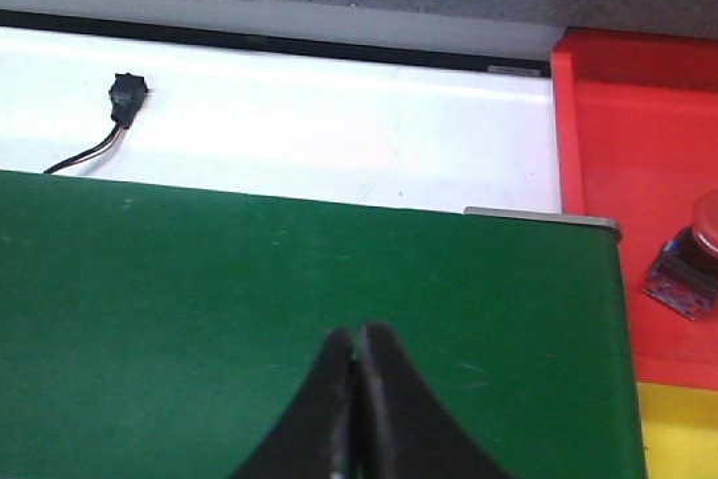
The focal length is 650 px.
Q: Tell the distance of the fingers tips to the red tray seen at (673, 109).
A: Estimated at 42.9 centimetres.
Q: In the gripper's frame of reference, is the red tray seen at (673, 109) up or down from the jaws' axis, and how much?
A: Move 3.2 centimetres down.
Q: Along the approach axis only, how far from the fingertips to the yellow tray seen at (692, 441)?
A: 17.8 centimetres ahead.
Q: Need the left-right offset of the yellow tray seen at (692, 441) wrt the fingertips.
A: I'd say 17.2 centimetres to the right.
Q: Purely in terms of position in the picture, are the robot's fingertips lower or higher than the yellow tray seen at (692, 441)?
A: The robot's fingertips are higher in the picture.
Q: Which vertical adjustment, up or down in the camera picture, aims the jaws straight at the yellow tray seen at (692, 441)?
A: Shift down.
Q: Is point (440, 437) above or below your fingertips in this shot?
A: In the shot, point (440, 437) is below the fingertips.
